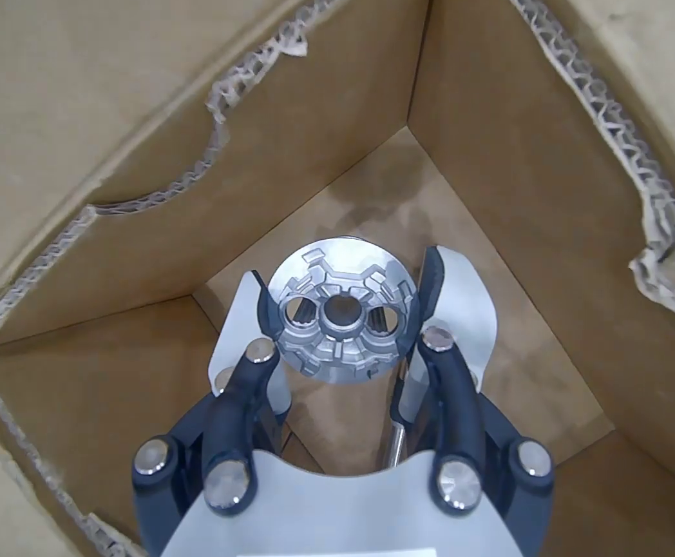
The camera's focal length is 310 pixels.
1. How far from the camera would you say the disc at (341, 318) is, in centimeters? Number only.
11.8
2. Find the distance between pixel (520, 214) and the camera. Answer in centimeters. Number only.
15.9
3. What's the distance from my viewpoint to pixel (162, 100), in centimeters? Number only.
8.9
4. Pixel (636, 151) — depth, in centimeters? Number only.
7.6
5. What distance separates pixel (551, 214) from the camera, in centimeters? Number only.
13.2
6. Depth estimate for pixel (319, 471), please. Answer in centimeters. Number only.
26.4
